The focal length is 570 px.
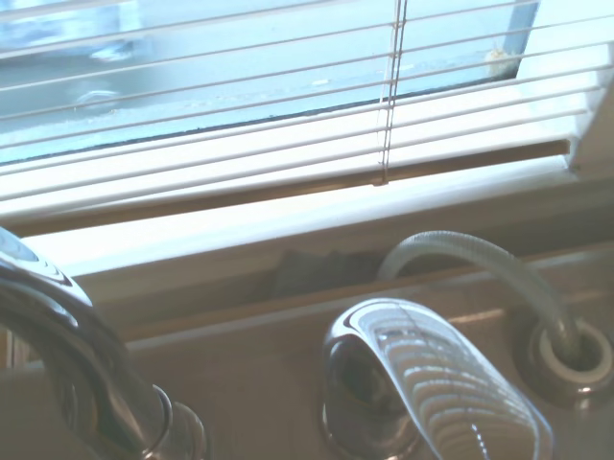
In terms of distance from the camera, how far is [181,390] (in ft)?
0.98

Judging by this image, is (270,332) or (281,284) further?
(281,284)

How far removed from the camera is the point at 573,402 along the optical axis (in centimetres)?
29.4

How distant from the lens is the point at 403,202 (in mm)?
504

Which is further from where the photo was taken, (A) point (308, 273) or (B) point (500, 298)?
(A) point (308, 273)

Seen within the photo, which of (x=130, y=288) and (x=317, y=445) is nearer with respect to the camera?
(x=317, y=445)

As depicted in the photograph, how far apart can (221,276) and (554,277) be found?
0.872ft

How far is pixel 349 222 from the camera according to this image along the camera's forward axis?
0.49m

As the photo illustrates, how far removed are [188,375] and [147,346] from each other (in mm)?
30

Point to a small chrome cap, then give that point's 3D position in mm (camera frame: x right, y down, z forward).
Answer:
[567,358], at (130, 65, 299)

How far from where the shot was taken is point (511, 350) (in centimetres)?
31.9

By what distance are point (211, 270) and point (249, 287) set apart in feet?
0.12

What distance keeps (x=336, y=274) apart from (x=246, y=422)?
22.0 cm

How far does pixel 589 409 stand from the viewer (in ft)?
0.96

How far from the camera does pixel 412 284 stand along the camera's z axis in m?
0.35

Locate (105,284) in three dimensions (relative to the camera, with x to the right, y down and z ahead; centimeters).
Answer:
(-17.3, 4.2, 47.6)

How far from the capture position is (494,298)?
0.34 meters

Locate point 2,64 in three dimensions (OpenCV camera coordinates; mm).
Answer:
(-201, -109, 372)
